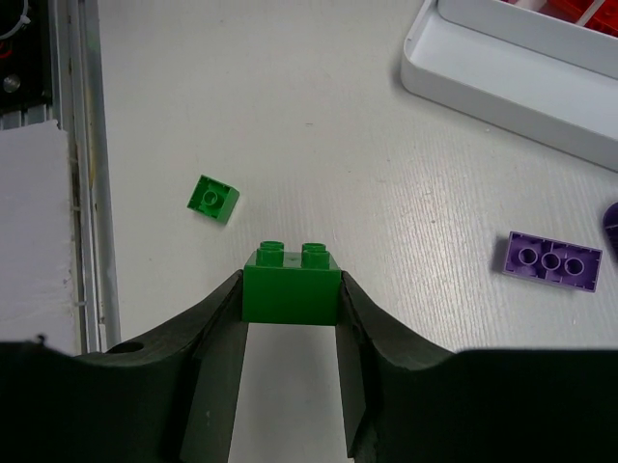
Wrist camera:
Suppose the purple eight-stud brick located at (x=539, y=259) and the green lego located at (x=291, y=288) traded spots. Would the purple eight-stud brick located at (x=539, y=259) then be farther from the camera than the green lego located at (x=291, y=288)? Answer in JSON.

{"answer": "no"}

Suppose the purple eight-stud brick located at (x=539, y=259) is moved to where the green lego located at (x=291, y=288) now sits. Which way does it go in the image, left or right? Answer in JSON.

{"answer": "left"}

After a horizontal flip of the image, would the purple eight-stud brick located at (x=539, y=259) sit on the right side of the green lego located at (x=291, y=288)? Answer in JSON.

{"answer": "no"}

